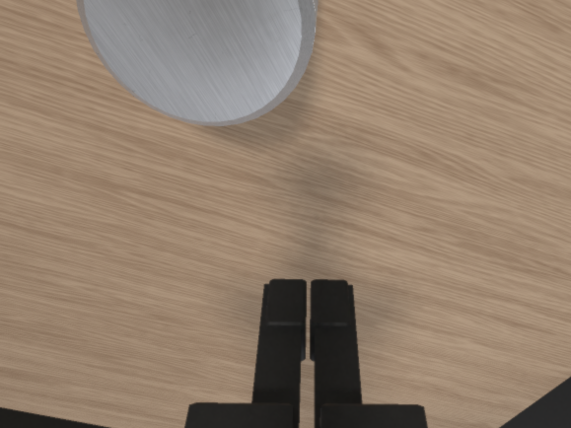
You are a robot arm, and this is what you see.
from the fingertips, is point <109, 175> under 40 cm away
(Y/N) Y.
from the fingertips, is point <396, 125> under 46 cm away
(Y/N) Y.
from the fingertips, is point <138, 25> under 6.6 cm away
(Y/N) N.
